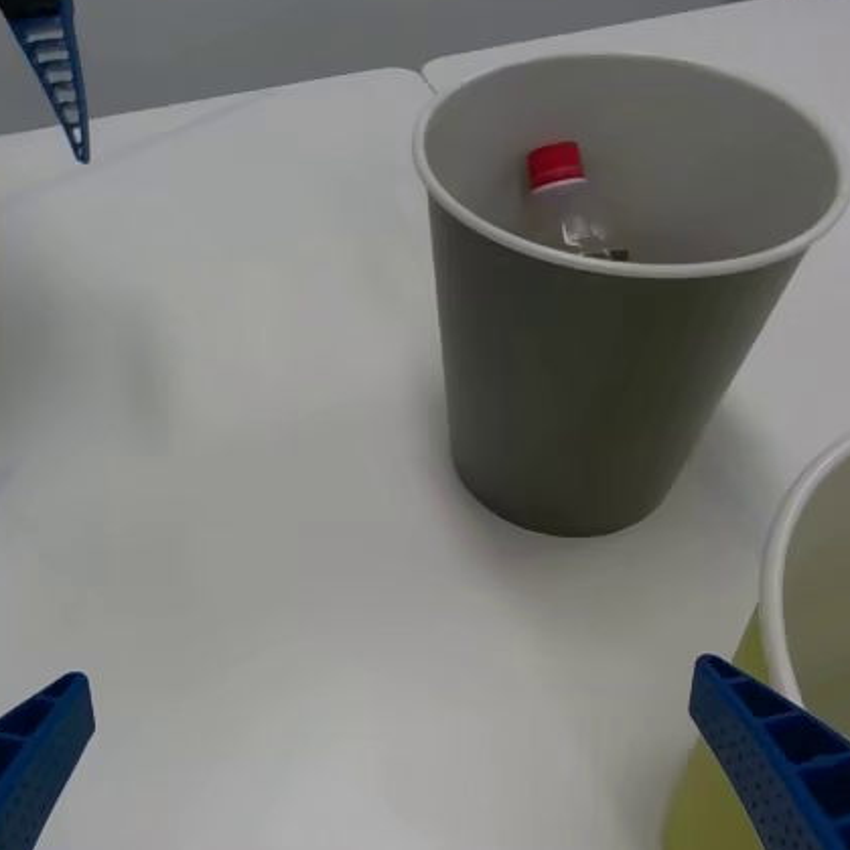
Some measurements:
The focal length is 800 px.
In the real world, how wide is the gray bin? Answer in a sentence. The width of the gray bin is 6.9 in.
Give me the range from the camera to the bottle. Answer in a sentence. The depth at the bottle is 18.4 in.
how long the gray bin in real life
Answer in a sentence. The true length of the gray bin, not its pixel size, is 10.0 in.
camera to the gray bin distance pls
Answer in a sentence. The gray bin lies at roughly 15.5 in from the camera.
